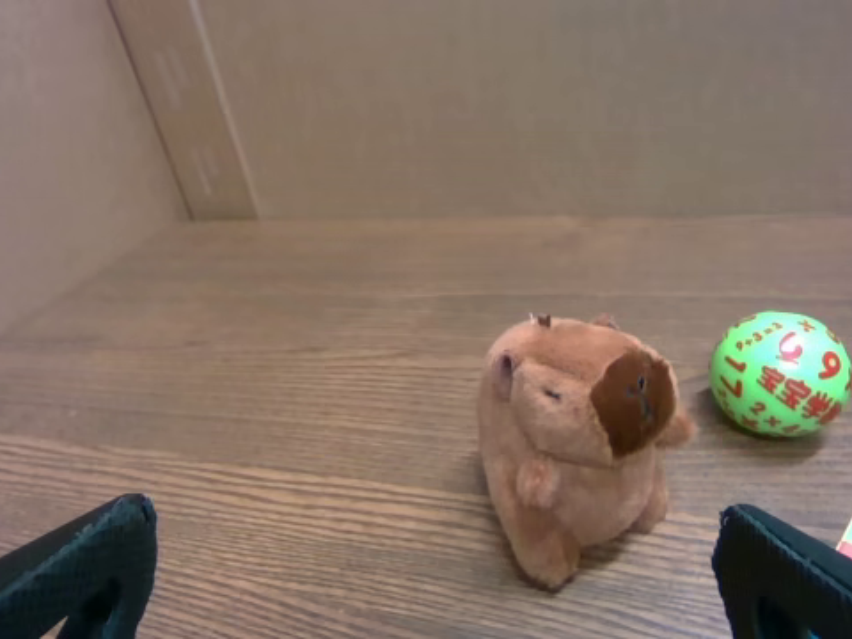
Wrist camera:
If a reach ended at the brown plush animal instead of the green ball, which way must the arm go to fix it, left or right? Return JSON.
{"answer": "right"}
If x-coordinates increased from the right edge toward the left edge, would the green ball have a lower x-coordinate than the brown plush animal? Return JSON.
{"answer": "yes"}
